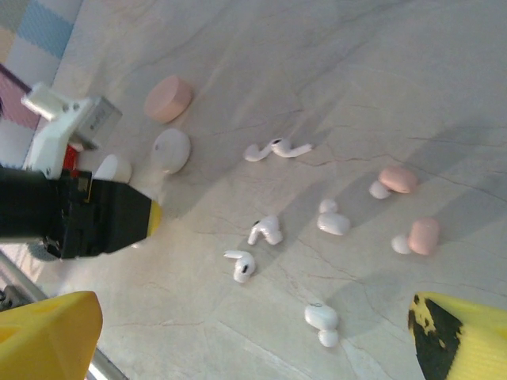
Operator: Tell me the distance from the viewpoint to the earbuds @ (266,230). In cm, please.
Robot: It's roughly 23.7 cm from the lens.
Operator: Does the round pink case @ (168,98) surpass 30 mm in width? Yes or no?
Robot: Yes
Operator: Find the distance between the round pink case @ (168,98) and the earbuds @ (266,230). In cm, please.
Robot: Around 19.4 cm.
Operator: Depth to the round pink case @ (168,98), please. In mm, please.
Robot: Estimated at 338 mm.
